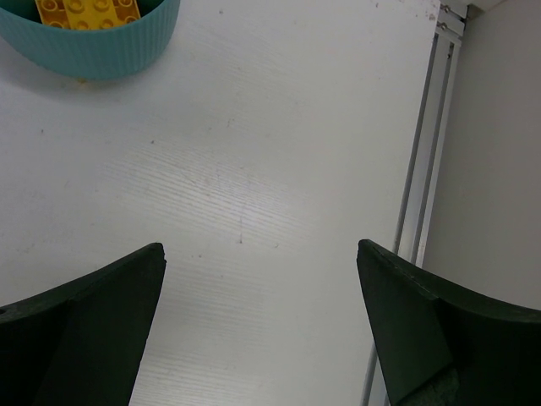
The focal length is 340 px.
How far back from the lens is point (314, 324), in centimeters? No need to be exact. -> about 35 centimeters
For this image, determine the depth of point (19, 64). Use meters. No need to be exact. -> about 0.27 meters
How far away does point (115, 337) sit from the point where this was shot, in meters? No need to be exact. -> about 0.10 meters
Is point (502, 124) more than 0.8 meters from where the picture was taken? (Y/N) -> N
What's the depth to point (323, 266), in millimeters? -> about 355 millimeters
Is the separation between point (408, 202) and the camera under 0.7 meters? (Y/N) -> Y
